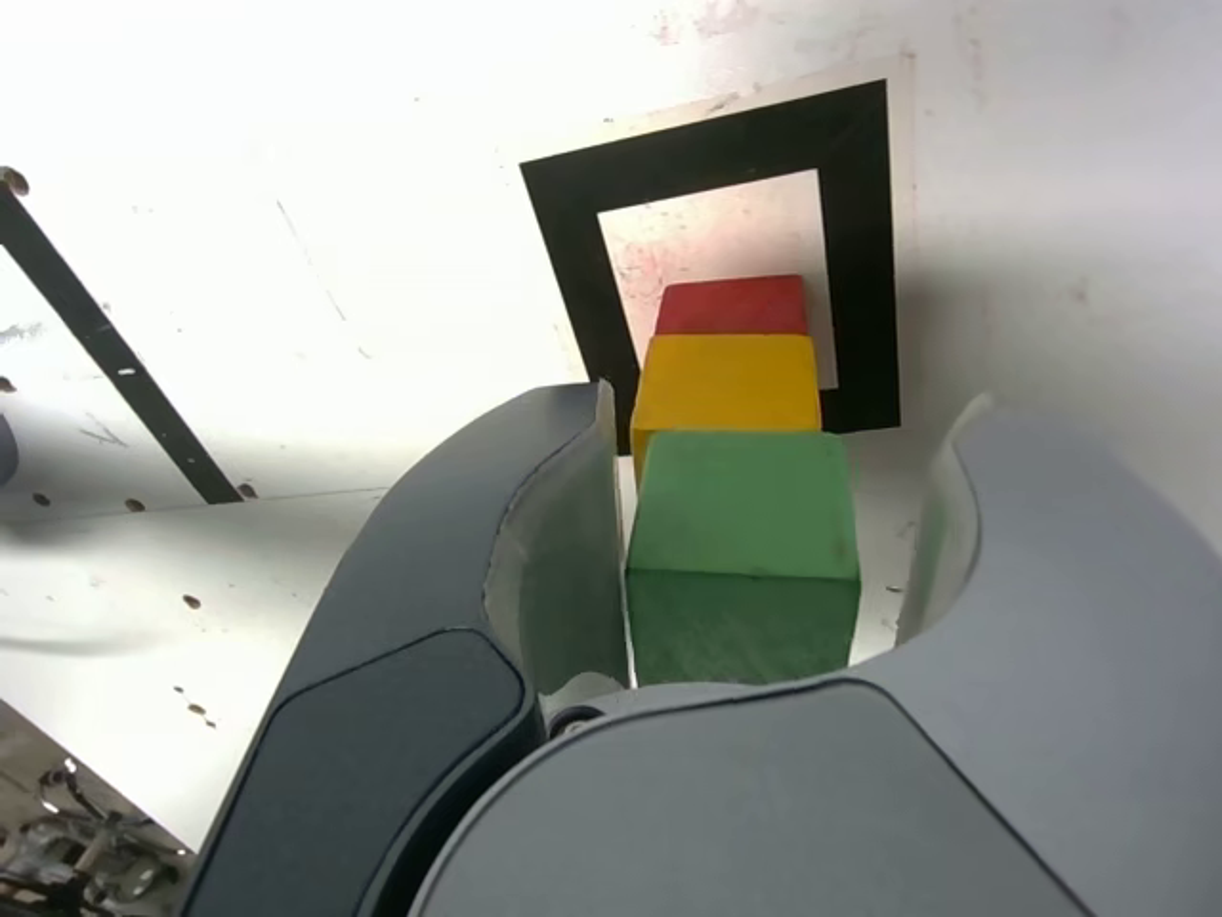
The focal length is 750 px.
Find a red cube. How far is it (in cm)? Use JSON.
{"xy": [732, 306], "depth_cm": 20.4}
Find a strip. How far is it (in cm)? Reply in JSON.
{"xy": [96, 342], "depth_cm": 27.8}
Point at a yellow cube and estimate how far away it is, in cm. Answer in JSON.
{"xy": [726, 383], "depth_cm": 17.0}
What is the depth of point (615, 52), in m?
0.186
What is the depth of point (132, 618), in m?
0.400
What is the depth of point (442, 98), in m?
0.200
